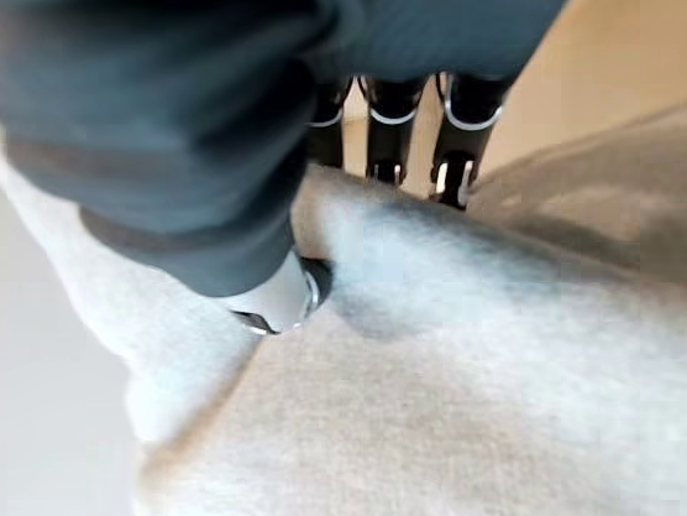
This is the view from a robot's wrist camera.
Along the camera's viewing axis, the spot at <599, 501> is 10.3 cm out.
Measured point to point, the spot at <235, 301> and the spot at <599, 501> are 10.7 cm apart.
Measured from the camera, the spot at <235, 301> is 9.0 cm away.
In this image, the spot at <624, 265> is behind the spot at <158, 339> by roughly 2.8 cm.
